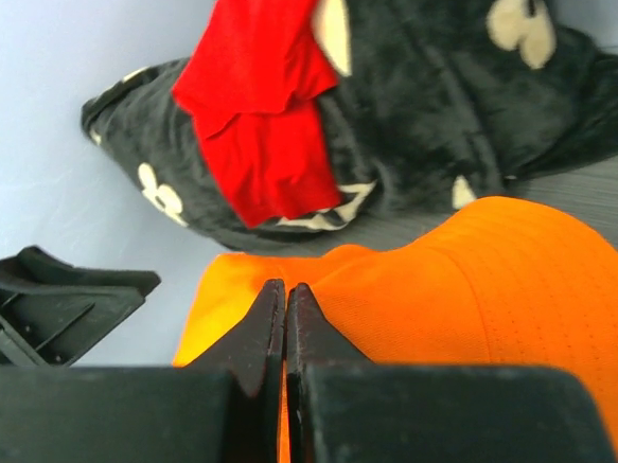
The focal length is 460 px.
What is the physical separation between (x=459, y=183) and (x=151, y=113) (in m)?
0.398

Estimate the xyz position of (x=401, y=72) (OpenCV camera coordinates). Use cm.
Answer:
(7.8, -13.6, 39.4)

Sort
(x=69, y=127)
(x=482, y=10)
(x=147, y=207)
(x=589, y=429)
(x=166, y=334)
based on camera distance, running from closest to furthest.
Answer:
(x=589, y=429), (x=482, y=10), (x=69, y=127), (x=147, y=207), (x=166, y=334)

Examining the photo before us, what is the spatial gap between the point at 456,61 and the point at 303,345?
0.363m

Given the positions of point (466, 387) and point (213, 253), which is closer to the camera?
point (466, 387)

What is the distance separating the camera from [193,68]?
0.522m

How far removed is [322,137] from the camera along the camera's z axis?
0.465m

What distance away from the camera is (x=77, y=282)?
38.3cm

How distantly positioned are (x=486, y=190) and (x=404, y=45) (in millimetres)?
178

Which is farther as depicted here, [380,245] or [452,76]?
[380,245]

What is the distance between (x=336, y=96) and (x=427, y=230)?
0.747ft

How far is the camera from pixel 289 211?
1.793 ft

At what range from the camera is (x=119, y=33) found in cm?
69.7

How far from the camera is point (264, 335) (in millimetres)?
96

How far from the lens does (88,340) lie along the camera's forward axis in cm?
32.4

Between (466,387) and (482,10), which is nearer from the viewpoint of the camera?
(466,387)

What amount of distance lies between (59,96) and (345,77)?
484 millimetres

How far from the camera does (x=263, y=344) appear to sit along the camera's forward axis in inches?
3.57

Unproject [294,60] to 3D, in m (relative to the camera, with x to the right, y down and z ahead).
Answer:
(-0.013, -0.149, 0.401)

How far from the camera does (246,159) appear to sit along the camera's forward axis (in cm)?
51.7

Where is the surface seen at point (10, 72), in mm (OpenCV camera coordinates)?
(-419, -223, 625)

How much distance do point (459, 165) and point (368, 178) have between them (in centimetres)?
9.4

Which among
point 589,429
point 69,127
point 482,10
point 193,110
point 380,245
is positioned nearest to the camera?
point 589,429
